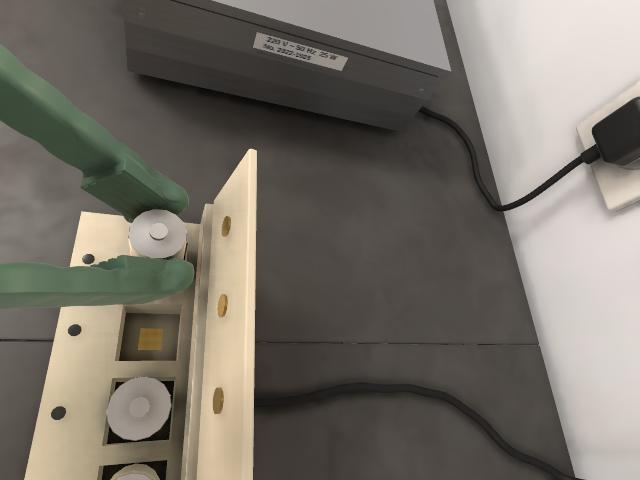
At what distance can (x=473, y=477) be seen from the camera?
28.0 centimetres

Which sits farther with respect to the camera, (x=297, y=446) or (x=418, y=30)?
(x=418, y=30)

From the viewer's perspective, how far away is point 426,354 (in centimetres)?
30.6

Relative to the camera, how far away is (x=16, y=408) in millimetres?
206

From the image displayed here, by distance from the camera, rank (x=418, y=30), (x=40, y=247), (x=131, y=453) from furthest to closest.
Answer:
(x=418, y=30) > (x=40, y=247) > (x=131, y=453)

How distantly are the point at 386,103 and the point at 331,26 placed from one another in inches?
3.39

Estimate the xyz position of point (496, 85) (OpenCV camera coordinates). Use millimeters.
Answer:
(200, -175, 451)

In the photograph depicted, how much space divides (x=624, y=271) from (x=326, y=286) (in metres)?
0.23

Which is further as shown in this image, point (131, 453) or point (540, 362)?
point (540, 362)

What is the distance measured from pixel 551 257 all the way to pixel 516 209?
6.5 centimetres

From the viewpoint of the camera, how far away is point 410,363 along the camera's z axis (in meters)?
0.30

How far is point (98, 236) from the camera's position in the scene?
22.1 centimetres

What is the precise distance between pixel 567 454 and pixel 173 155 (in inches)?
15.14

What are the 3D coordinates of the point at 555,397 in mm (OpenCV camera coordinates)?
(206, 138, 348)

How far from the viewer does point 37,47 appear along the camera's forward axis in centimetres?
29.2

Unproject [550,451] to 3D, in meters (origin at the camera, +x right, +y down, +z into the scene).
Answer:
(0.180, 0.165, 0.311)

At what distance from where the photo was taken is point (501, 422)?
306 millimetres

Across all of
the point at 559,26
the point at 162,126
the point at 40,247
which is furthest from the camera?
the point at 559,26

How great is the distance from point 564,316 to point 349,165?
23.0cm

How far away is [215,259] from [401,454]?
0.19 meters

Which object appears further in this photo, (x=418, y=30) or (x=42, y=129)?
(x=418, y=30)

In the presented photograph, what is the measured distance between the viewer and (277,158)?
32.9cm

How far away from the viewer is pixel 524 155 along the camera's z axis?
40.5 cm
